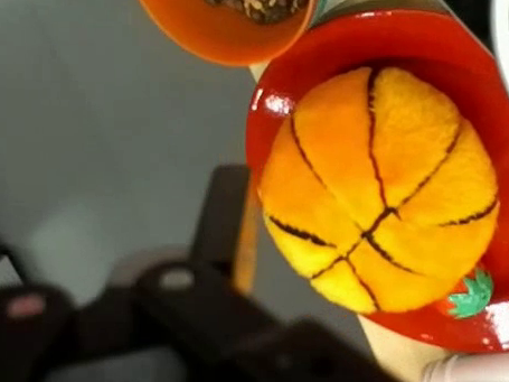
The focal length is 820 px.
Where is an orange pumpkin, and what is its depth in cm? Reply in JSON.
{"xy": [376, 179], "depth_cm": 44.1}
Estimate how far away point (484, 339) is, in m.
0.566
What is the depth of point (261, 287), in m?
2.290
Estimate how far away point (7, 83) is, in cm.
224.8
